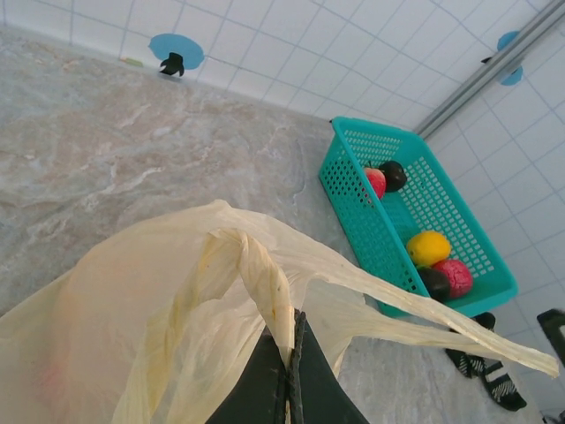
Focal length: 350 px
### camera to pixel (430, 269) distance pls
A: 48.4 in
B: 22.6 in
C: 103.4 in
B

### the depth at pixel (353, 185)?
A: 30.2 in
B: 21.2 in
B

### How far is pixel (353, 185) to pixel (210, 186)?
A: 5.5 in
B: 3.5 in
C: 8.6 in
C

